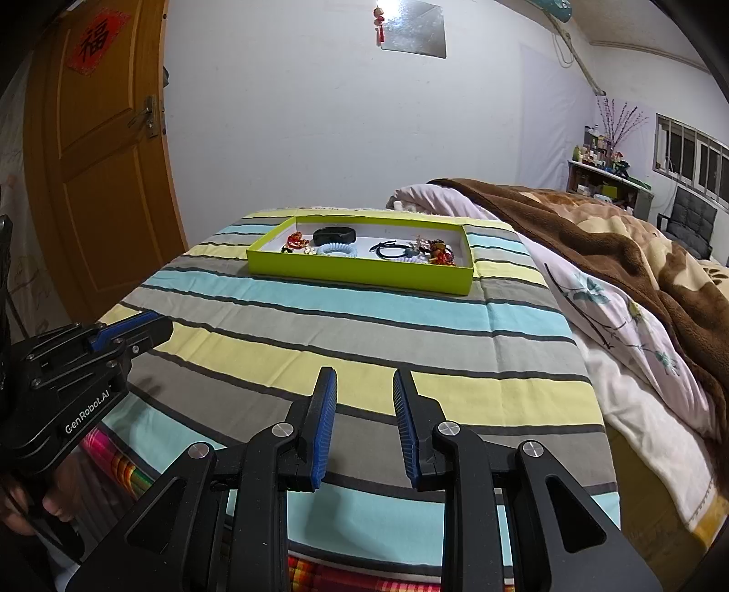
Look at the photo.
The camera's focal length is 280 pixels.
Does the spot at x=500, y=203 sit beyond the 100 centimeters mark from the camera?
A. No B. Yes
A. No
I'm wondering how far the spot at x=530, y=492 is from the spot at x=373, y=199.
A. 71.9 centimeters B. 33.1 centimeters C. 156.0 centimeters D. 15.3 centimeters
C. 156.0 centimeters
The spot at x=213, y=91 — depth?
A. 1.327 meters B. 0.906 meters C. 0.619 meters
B. 0.906 meters
